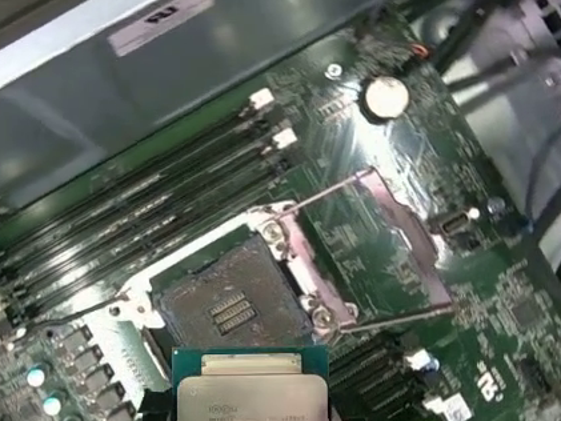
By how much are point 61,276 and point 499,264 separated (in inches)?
8.23

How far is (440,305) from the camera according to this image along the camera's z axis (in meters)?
0.260

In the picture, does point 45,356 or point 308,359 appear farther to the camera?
point 45,356

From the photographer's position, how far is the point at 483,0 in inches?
10.88

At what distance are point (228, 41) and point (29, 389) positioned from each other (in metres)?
0.182

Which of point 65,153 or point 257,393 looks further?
point 65,153

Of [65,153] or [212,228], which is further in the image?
[212,228]

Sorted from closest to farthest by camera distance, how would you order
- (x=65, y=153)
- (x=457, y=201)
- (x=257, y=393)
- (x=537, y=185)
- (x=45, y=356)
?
1. (x=257, y=393)
2. (x=65, y=153)
3. (x=45, y=356)
4. (x=457, y=201)
5. (x=537, y=185)

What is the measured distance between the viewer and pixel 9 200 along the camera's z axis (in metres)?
0.225

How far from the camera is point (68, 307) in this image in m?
0.238

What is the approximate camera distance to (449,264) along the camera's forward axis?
0.263 metres

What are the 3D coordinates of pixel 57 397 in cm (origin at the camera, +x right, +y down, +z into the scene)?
(-10.2, 8.6, 23.1)

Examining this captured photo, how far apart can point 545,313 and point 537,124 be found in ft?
0.315

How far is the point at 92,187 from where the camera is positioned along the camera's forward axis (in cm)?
24.1

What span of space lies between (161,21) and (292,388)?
10.5 centimetres

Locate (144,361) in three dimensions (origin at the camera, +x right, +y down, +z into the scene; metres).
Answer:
(-0.064, 0.071, 0.242)

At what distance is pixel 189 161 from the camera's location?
246 mm

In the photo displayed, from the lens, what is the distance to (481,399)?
26.3 cm

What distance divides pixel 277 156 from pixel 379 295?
82 millimetres

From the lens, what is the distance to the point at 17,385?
23.5 centimetres

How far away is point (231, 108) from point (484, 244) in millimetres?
138

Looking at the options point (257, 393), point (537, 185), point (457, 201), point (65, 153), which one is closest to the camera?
point (257, 393)

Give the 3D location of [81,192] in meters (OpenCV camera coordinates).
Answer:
(-0.094, -0.009, 0.240)
